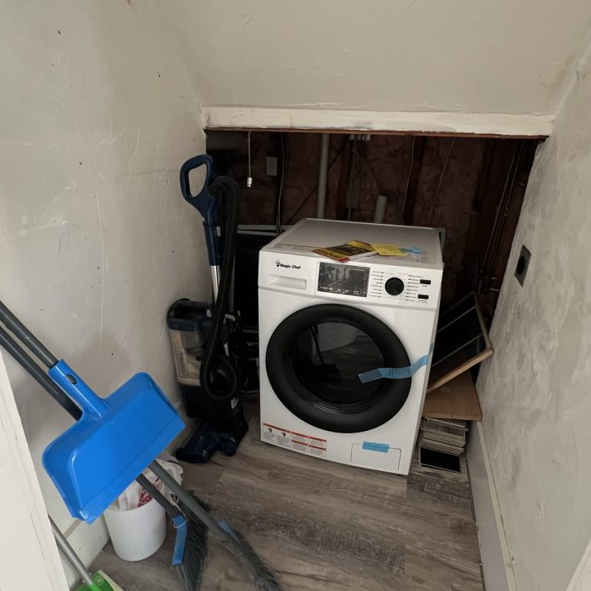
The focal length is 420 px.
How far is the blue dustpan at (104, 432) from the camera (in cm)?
84.5
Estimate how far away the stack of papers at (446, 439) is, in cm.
163.4
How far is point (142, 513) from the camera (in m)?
1.190
